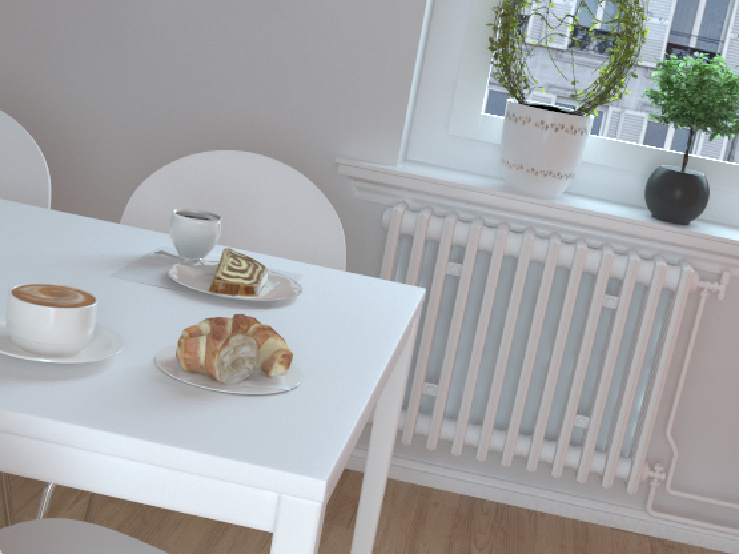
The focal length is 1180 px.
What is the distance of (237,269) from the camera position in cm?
170

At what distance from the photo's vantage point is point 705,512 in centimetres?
299

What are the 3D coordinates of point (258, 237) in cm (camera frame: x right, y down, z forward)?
(-21, -7, 228)

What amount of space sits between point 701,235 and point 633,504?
28.9 inches

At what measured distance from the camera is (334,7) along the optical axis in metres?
2.87

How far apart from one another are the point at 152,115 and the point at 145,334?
167 centimetres

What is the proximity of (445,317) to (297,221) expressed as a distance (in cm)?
81

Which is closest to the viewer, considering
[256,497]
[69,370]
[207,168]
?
[256,497]

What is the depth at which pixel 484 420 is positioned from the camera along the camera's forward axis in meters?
2.89

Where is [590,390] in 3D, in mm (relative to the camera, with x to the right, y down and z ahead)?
(562, 289, 2966)

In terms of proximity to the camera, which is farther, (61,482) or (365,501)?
(365,501)

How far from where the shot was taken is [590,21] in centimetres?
295

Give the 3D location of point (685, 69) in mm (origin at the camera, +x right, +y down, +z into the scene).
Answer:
(755, -494, 2824)

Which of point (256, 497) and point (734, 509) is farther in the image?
point (734, 509)

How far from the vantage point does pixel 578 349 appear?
9.49 ft

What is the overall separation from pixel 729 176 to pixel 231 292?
1732 millimetres

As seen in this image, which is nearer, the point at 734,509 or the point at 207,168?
the point at 207,168

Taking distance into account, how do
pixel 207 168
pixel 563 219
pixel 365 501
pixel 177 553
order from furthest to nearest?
pixel 563 219 > pixel 177 553 > pixel 207 168 > pixel 365 501

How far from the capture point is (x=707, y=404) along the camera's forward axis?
2.93 metres

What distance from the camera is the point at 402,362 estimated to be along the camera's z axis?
1.89m

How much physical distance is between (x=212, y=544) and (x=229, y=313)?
44.9 inches

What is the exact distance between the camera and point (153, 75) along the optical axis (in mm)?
2978

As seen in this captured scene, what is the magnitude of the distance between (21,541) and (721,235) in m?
1.88
